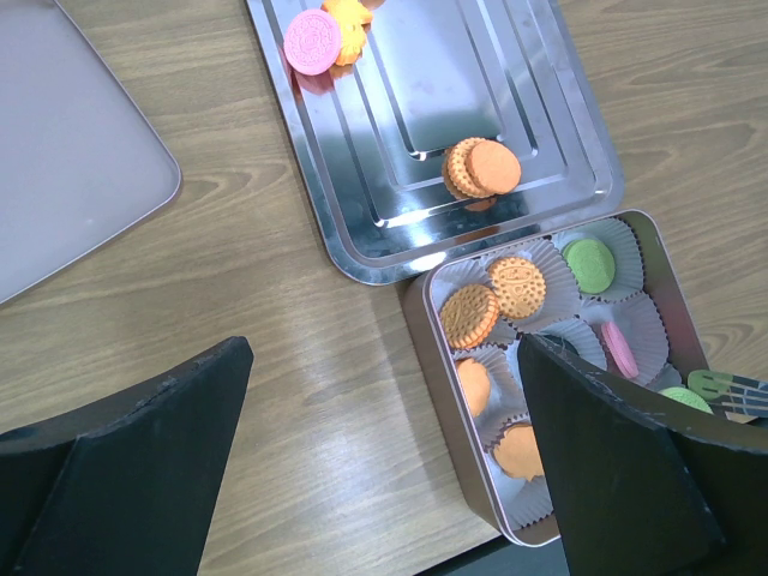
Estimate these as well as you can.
For the orange flower-shaped cookie at (355, 21) versus the green cookie at (591, 261) in the camera frame, the vertical direction is up.
Looking at the image, the pink cookie at (313, 35) is positioned relative to the round orange cookie at (471, 311) in this vertical direction: up.
The sideways direction that takes the gripper toward the green cookie at (591, 261) is right.
The side of the image the orange flower-shaped cookie at (355, 21) must move toward to reach the round orange cookie at (471, 311) is the right.
To line up with the gripper, the pink cookie at (313, 35) should be shifted sideways, as seen in the image, to the right.
